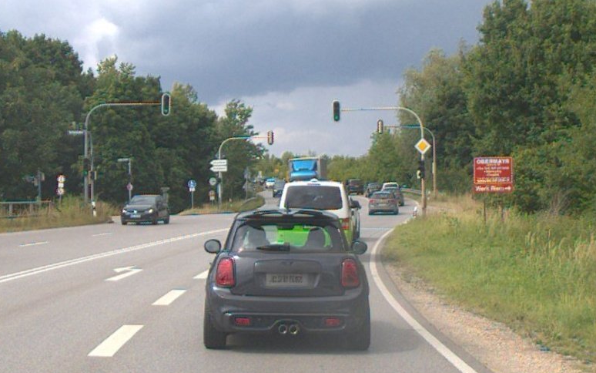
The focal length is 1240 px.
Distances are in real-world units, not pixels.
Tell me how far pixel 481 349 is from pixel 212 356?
300 centimetres

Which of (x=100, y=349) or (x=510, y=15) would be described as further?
(x=510, y=15)

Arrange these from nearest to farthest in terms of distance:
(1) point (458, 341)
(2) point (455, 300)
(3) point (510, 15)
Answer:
(1) point (458, 341) < (2) point (455, 300) < (3) point (510, 15)

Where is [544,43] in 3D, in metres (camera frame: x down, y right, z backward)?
(-6.06, 10.93, -55.83)

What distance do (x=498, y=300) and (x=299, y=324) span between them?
23.9 feet

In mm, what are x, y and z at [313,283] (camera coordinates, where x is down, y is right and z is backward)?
(923, 150, -12379)

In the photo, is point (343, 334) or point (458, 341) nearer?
point (343, 334)

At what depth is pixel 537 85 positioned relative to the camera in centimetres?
5533

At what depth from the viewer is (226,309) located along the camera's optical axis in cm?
1219

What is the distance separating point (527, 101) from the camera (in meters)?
55.8

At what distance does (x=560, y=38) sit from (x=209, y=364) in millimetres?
46522

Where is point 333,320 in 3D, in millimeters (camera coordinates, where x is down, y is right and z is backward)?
(1250, 348, -12193)

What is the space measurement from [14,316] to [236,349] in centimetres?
445

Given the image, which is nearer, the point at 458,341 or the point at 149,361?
the point at 149,361

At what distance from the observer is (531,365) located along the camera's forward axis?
476 inches

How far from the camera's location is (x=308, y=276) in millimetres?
12269

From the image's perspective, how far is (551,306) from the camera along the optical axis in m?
17.5

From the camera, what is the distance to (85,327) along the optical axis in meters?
14.8

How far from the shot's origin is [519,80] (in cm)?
5613

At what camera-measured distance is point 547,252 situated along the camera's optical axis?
86.5 feet

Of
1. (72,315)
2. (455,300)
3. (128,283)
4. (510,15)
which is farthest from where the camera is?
(510,15)

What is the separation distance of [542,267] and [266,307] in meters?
11.0

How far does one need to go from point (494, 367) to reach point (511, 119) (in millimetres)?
46616
